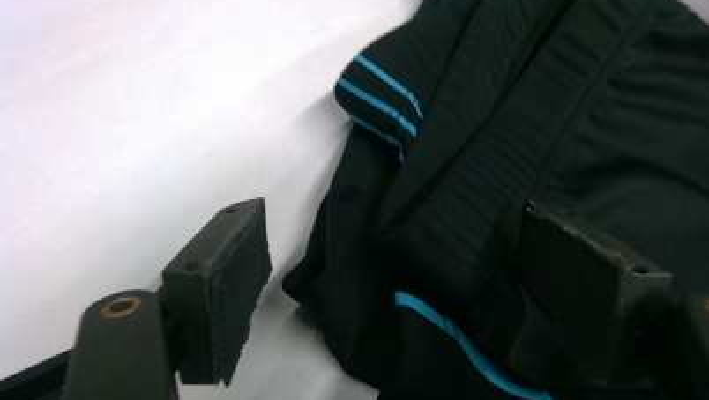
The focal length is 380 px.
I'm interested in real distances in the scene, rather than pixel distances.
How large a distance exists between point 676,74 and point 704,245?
75mm

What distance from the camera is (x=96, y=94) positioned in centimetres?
14.3

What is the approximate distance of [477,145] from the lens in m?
0.124

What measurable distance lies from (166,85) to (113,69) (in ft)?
0.072

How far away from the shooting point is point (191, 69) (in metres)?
0.155

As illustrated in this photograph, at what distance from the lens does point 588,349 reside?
6.9 centimetres

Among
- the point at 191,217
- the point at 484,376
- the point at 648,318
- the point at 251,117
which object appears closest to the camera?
the point at 648,318

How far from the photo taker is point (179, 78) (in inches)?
5.97

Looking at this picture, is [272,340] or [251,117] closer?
[272,340]

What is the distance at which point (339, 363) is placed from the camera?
10.5cm

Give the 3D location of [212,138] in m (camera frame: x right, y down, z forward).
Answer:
(-0.051, -0.022, 0.139)

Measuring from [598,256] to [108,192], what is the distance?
0.135 metres

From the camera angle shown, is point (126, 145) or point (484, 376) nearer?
point (484, 376)

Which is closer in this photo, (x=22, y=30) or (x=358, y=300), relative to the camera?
(x=358, y=300)

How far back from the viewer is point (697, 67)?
0.157 m

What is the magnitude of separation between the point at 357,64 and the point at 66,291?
0.111 metres

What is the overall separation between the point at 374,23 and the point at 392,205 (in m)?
0.117

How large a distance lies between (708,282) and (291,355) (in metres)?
0.129

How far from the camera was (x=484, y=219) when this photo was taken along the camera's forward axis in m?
0.109

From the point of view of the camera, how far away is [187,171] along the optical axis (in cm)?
13.1

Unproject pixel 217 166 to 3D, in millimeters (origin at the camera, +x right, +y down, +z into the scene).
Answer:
(-47, -12, 133)

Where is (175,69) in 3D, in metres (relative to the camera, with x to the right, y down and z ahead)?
(-0.072, -0.052, 0.154)

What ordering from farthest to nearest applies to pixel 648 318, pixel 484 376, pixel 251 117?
1. pixel 251 117
2. pixel 484 376
3. pixel 648 318
